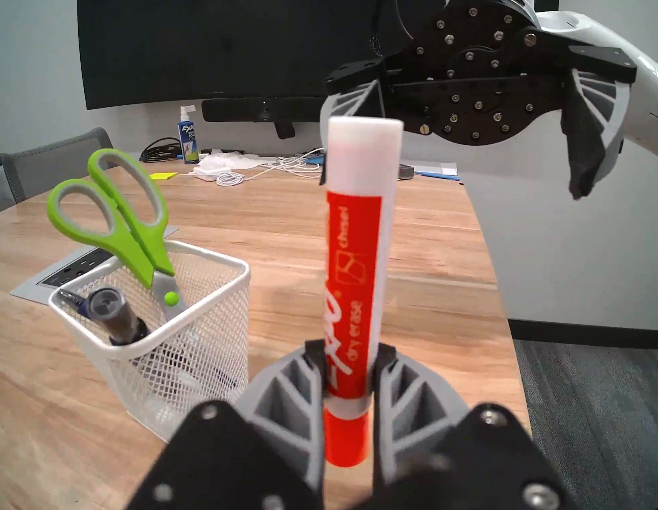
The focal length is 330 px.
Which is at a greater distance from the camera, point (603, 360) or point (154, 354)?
Point (603, 360).
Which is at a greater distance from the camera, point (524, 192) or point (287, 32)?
Point (524, 192).
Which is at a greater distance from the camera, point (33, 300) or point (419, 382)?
Point (33, 300).
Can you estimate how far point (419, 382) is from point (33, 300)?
19.0 in.
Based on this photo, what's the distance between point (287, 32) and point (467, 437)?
44.8 in.
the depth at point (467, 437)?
2.5 in.
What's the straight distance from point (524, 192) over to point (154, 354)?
49.6 in.
